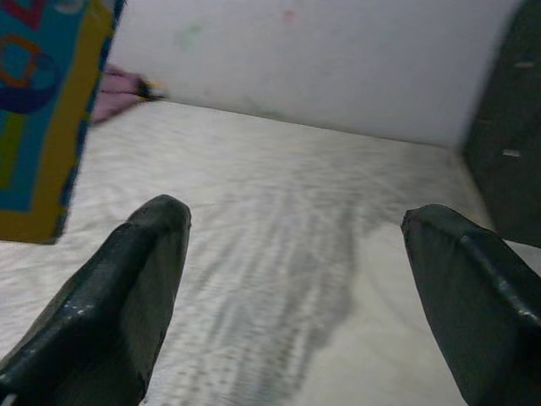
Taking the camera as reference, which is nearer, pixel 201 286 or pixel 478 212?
pixel 201 286

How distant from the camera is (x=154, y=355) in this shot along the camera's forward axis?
77 mm

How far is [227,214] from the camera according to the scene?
2.724 ft

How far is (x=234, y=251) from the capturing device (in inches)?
28.31

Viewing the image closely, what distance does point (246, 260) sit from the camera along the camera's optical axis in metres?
0.699

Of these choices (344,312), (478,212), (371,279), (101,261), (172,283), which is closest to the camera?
(101,261)

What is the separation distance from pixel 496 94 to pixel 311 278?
802 millimetres

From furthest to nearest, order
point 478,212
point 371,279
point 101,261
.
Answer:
point 478,212
point 371,279
point 101,261

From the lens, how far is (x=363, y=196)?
0.937 meters

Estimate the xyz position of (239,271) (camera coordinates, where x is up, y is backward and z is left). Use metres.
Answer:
(-0.138, -0.672, 0.058)

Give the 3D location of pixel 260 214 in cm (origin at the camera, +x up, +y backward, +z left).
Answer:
(-3.4, -84.0, 2.1)

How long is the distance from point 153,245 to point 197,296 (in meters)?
0.573

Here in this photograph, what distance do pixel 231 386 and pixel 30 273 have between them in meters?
0.432

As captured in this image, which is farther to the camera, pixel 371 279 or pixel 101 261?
pixel 371 279

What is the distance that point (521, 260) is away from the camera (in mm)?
67

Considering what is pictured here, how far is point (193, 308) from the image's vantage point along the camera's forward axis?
588mm

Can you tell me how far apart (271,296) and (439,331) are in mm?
560

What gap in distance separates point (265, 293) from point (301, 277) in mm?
83

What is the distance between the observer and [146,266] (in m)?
0.067

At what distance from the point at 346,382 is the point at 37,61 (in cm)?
38.6

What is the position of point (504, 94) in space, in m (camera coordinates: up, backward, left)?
(0.289, -0.933, -0.641)

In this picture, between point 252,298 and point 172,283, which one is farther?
point 252,298

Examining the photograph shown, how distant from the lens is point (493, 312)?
6.3 centimetres
